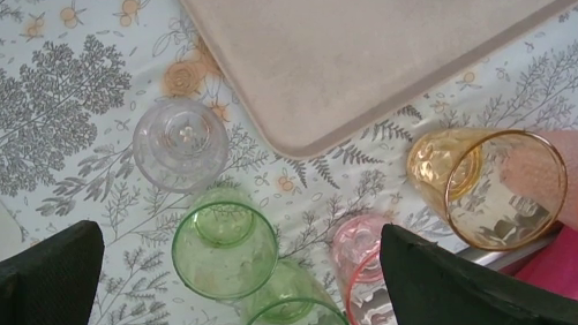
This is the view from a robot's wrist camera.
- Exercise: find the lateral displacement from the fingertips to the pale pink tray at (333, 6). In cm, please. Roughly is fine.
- Right by 7 cm.
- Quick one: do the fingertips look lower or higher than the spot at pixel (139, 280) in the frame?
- Higher.
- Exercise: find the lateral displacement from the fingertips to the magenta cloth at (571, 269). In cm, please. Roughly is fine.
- Right by 27 cm.
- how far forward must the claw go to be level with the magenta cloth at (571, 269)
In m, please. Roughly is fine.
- Around 0.10 m.
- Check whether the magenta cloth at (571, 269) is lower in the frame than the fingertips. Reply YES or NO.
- YES.
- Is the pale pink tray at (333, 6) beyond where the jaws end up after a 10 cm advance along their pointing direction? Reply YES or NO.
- YES.
